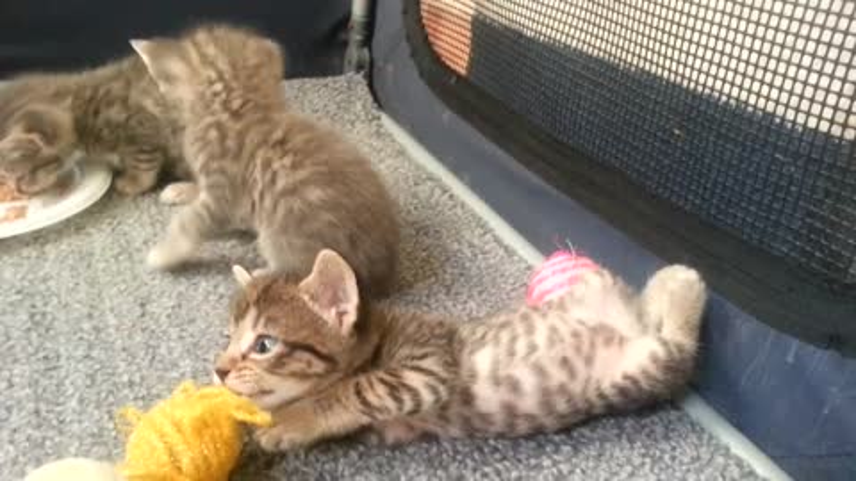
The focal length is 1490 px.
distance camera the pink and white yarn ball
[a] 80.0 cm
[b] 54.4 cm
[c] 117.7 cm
a
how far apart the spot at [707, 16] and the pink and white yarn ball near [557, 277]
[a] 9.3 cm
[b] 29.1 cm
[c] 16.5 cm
c
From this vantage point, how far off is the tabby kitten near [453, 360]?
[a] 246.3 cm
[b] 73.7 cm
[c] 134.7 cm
b
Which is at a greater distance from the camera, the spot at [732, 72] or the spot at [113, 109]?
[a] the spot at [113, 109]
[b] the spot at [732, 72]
a
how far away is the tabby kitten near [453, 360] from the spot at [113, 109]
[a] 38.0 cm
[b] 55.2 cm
a
